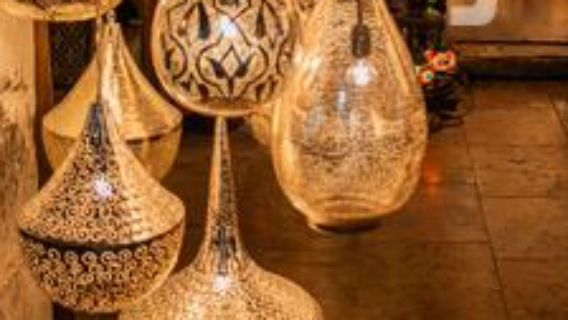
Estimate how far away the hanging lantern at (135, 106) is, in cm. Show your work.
Edges: (112, 21), (162, 181)
Actual size ≈ 32.6 cm
Size in the image = √((162 - 112)² + (181 - 21)²) = 168 px
Focal length ≈ 1250 px
Depth = focal length · actual size / size in the image = 1250 · 32.6 / 168 = 242.6 cm
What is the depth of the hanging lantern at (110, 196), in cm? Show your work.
Edges: (98, 99), (110, 314)
Actual size ≈ 34.4 cm
Size in the image = √((110 - 98)² + (314 - 99)²) = 215 px
Depth = focal length · actual size / size in the image = 1250 · 34.4 / 215 = 200.0 cm
